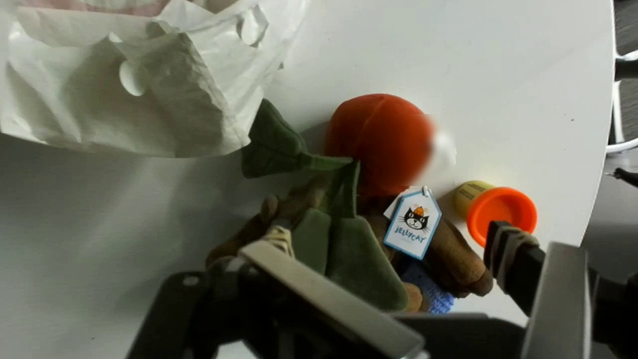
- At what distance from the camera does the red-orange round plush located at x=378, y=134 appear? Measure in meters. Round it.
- roughly 0.25 meters
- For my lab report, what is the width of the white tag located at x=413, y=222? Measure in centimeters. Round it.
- roughly 4 centimeters
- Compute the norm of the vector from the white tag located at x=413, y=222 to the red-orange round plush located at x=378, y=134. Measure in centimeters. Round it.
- roughly 8 centimeters
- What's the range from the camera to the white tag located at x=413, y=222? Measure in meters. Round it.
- roughly 0.29 meters
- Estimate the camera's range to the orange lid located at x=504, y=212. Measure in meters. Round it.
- roughly 0.29 meters
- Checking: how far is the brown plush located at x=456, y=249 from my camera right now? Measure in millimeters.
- roughly 295 millimeters
